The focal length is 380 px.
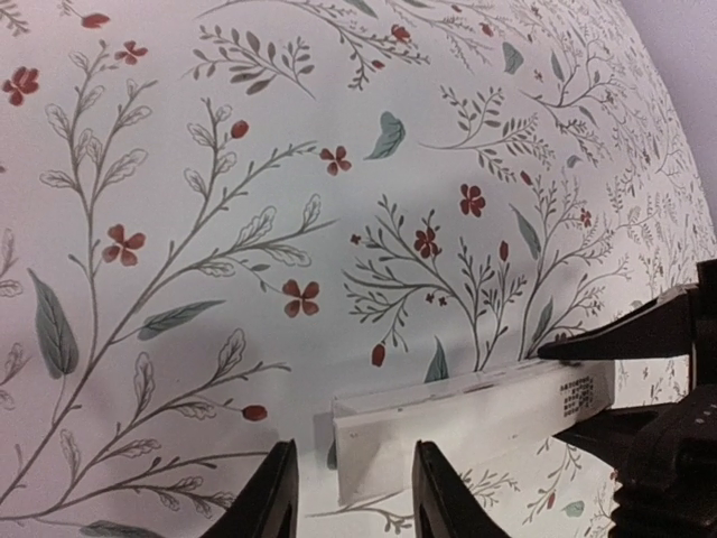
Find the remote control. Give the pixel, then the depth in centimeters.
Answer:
(482, 415), 12.0 centimeters

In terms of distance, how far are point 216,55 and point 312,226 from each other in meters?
0.079

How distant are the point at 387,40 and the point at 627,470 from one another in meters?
0.220

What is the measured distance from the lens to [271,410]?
11.9 cm

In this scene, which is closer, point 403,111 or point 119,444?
point 119,444

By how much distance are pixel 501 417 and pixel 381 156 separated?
0.112 meters

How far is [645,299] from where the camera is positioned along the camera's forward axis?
24.5 cm

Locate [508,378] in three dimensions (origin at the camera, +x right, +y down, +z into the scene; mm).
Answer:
(59, 44, 135)

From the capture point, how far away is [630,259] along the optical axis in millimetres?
239

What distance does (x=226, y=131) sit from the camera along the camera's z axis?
4.98 inches

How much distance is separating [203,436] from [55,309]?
0.062 m

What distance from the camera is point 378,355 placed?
0.138m

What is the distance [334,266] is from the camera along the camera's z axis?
5.38 inches

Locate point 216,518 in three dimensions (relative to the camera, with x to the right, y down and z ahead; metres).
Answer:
(-0.047, 0.086, 0.103)

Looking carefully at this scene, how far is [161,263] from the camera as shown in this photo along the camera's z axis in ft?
0.364

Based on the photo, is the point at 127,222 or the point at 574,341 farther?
the point at 574,341

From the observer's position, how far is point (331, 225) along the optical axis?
13.8cm

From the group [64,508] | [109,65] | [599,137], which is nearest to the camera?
[64,508]
